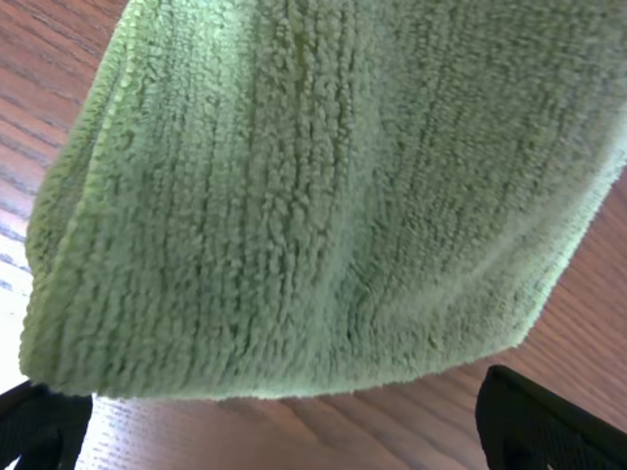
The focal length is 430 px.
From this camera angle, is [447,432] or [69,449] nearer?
[69,449]

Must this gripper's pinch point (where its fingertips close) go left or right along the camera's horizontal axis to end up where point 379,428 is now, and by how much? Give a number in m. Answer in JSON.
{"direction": "right", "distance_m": 0.045}

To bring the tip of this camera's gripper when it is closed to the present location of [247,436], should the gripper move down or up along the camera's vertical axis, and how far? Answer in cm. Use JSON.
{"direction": "down", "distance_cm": 6.9}

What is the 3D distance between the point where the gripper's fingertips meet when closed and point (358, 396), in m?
0.147

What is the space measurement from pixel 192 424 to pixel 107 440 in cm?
3.9

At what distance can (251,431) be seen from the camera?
213 mm

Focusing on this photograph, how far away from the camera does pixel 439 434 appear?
25.4 centimetres

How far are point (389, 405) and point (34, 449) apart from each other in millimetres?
195

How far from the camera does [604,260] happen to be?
261 millimetres

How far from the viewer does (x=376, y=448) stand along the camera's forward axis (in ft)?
0.793

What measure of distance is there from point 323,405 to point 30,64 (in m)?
0.202

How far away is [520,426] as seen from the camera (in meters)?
0.082

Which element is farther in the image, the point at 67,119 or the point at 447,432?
the point at 447,432

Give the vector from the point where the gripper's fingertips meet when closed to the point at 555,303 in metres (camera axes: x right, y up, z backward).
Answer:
(0.149, -0.006, -0.162)

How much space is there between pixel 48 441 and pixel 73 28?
0.460 feet

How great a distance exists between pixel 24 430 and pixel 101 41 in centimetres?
13.7

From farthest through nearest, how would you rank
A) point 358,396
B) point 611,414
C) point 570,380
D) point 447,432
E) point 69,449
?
1. point 611,414
2. point 570,380
3. point 447,432
4. point 358,396
5. point 69,449

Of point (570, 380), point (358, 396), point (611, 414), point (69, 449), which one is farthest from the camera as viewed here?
point (611, 414)

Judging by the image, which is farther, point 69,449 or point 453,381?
point 453,381

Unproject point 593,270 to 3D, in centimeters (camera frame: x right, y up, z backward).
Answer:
(16.3, -2.1, -26.0)

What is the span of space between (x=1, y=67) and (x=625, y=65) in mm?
196

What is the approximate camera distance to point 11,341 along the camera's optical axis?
0.166 metres

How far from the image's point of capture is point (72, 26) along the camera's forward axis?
0.483 feet

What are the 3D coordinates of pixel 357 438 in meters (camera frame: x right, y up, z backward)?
(0.024, -0.112, -0.235)

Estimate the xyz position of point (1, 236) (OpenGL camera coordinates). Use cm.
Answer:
(-12.2, -0.1, -15.6)

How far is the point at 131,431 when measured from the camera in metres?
0.192

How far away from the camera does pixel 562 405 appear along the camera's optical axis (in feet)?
0.250
